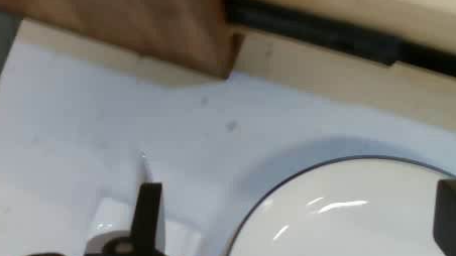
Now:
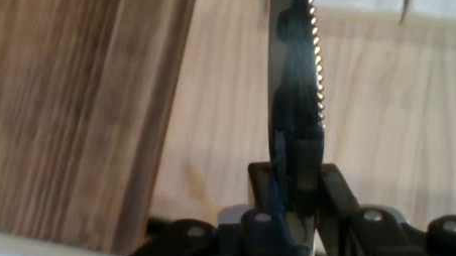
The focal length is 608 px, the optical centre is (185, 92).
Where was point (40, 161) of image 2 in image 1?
out of view
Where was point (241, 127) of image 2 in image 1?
out of view
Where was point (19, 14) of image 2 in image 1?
out of view
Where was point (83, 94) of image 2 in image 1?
out of view
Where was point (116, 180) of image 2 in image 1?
out of view
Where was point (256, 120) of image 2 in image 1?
out of view
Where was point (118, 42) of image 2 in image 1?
out of view
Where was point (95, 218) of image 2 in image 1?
out of view
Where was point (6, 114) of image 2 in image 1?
out of view
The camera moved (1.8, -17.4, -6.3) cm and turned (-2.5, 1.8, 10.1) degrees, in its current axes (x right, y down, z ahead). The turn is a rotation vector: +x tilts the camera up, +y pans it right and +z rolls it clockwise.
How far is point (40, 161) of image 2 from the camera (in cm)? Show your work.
Same point in image 1: out of view, so can't triangulate
Depth ≈ 40.5 cm
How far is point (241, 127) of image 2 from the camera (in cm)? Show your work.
Same point in image 1: out of view, so can't triangulate
Depth ≈ 50.9 cm
